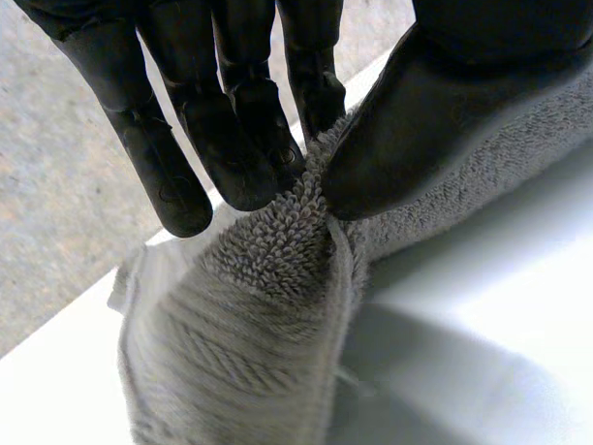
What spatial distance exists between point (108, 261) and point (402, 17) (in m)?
0.749

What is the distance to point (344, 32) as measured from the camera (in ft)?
2.421

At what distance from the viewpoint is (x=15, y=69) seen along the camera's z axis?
48.2 centimetres

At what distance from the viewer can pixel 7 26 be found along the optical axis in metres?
0.475

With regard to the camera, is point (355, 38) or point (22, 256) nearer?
point (22, 256)

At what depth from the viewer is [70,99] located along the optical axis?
0.514 m

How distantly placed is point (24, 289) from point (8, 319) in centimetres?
4.2

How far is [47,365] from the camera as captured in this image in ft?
1.282

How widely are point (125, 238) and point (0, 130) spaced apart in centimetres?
20.2

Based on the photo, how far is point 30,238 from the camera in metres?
0.500

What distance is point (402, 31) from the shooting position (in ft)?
2.674

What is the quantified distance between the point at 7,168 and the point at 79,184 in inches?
3.26

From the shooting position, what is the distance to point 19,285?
0.497 metres

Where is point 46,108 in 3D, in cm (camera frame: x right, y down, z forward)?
(-33.0, -15.1, 50.1)

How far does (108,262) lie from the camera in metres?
0.549

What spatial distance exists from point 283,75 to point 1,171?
0.445m

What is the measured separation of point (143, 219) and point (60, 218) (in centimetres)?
10.8

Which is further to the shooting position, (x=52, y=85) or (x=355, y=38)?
(x=355, y=38)

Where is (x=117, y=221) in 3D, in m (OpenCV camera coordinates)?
(-0.261, -0.001, 0.553)

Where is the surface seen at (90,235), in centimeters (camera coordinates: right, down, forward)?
(-29.2, 1.8, 53.6)
